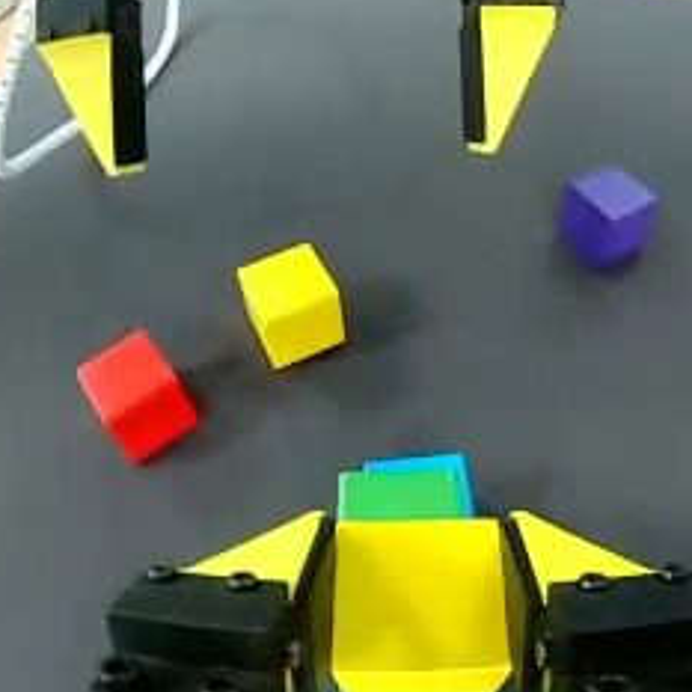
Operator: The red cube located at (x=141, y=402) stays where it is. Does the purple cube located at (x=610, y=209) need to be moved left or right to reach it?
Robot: left
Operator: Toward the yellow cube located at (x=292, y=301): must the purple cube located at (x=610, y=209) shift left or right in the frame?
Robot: left
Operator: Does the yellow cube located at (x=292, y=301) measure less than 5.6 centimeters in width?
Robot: Yes
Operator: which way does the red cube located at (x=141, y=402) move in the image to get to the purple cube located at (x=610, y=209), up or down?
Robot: up
